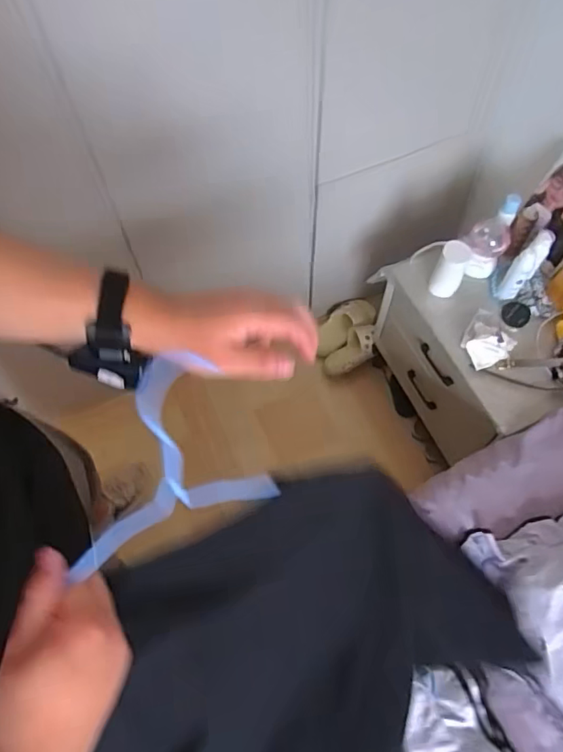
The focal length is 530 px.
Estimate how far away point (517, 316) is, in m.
1.17
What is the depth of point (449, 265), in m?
1.12
